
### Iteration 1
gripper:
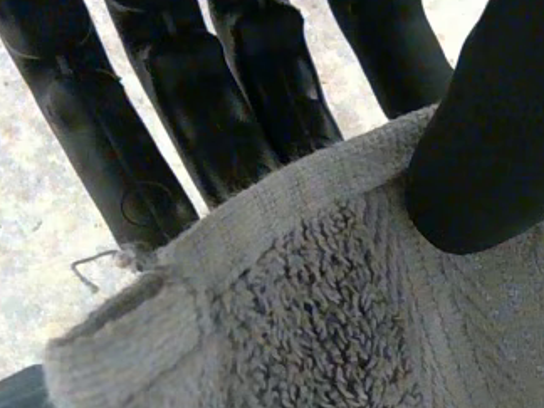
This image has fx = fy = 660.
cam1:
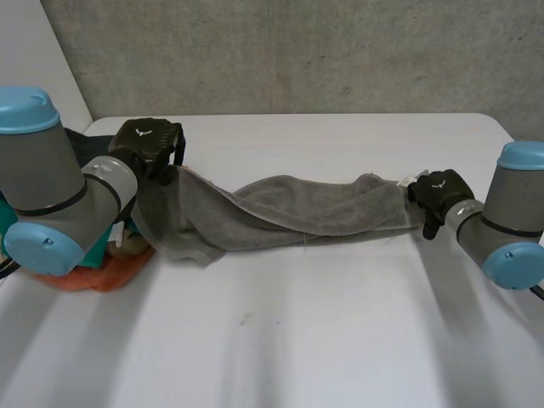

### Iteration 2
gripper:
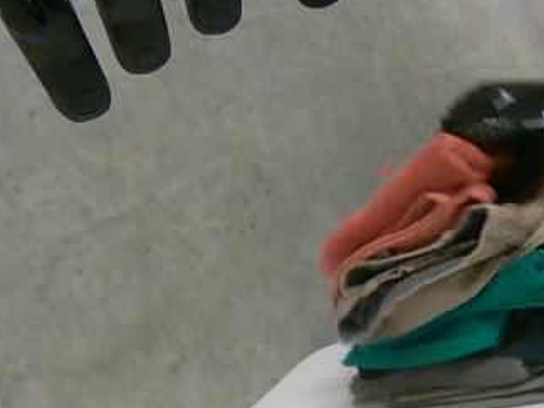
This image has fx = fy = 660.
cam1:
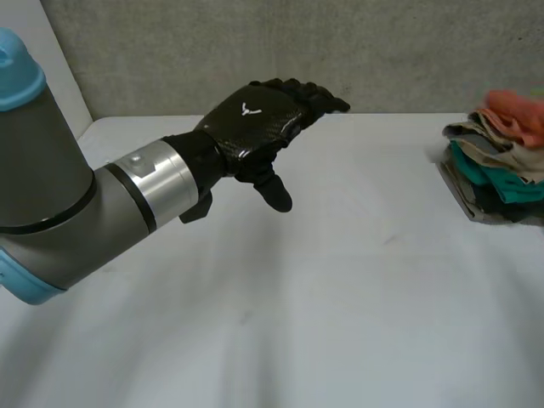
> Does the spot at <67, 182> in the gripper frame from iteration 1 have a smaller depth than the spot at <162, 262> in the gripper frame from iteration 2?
Yep
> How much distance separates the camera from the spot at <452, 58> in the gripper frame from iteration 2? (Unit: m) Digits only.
1.645
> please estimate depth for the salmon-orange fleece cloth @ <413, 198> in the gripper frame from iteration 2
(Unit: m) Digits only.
0.540
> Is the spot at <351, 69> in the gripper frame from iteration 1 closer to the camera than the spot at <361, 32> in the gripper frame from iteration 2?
Yep
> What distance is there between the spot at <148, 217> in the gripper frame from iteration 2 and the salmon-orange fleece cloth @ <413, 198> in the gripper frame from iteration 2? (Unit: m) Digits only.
0.409
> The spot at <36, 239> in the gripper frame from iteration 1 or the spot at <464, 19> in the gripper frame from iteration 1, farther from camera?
spot at <464, 19> in the gripper frame from iteration 1
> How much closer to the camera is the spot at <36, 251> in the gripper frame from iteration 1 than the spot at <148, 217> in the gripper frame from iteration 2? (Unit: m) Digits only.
0.277
